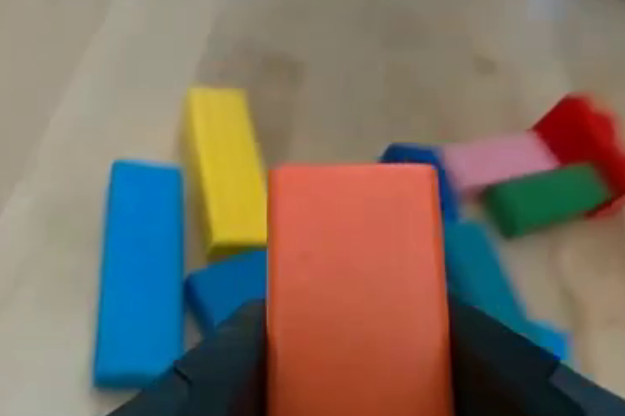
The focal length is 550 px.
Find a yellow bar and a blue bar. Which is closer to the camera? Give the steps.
Yellow bar: at (223, 151), depth ≈ 20.8 cm
Blue bar: at (140, 306), depth ≈ 16.3 cm
Compare the depths: 16.3 < 20.8
Answer: blue bar
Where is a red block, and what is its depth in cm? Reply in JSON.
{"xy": [578, 134], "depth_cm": 29.2}
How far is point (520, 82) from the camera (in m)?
0.35
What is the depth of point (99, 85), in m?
0.22
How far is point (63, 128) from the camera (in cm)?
20.4
